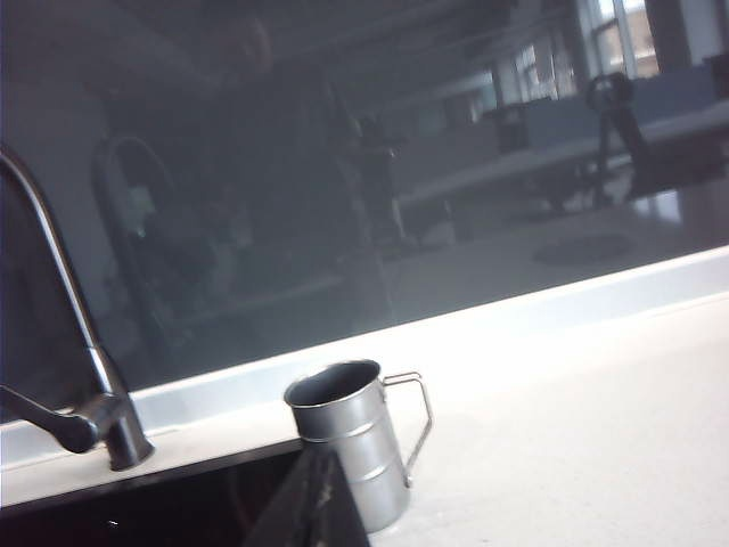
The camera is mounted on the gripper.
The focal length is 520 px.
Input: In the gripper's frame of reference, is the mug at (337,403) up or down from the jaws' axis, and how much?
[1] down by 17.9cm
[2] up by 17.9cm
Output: 1
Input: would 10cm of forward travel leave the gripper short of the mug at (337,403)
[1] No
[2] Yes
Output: 2
